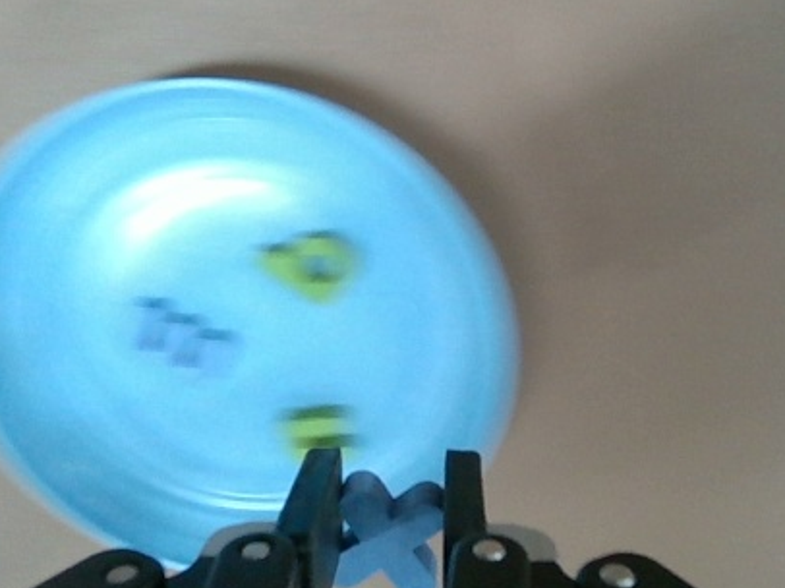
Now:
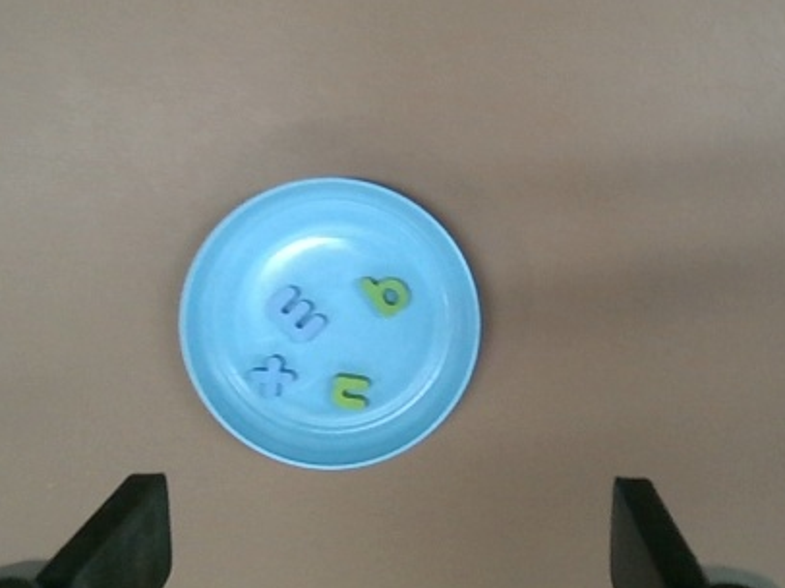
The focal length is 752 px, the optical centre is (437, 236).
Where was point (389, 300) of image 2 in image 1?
[324, 274]
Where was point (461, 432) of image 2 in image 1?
[531, 443]
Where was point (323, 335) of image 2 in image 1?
[238, 362]
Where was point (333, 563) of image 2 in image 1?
out of view
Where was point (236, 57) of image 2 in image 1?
out of view
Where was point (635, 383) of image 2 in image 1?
out of view
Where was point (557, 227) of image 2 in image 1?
[599, 31]
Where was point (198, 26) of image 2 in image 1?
out of view
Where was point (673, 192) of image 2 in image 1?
out of view
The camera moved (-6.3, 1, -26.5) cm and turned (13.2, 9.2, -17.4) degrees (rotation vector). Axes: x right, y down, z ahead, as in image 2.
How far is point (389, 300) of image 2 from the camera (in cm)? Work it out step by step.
In image 1: (324, 274)
Lens distortion: small
Corrected for the turn = (324, 274) rotated by (-13.2, -9.2, 17.4) degrees = (157, 397)
Disparity in x = 157 − 389 = -232 px
Pixels from centre = 157 − 437 = -280 px
Depth = (focal length × move right − pixels from centre × move ahead) / disparity = (752 × (-6.3) − (-280) × (-26.5)) / (-232) = (-4737.6 − 7420) / (-232) = -12157.6 / (-232) = 52.4 cm
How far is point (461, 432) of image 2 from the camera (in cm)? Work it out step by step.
In image 1: (531, 443)
Lens distortion: small
Corrected for the turn = (531, 443) rotated by (-13.2, -9.2, 17.4) degrees = (314, 646)
Disparity in y = 646 − 432 = 214 px
Pixels from centre = 646 − 236 = 410 px
Depth = (focal length × move down − pixels from centre × move ahead) / disparity = (752 × 1 − 410 × (-26.5)) / 214 = (752 − (-10865)) / 214 = 11617 / 214 = 54.3 cm
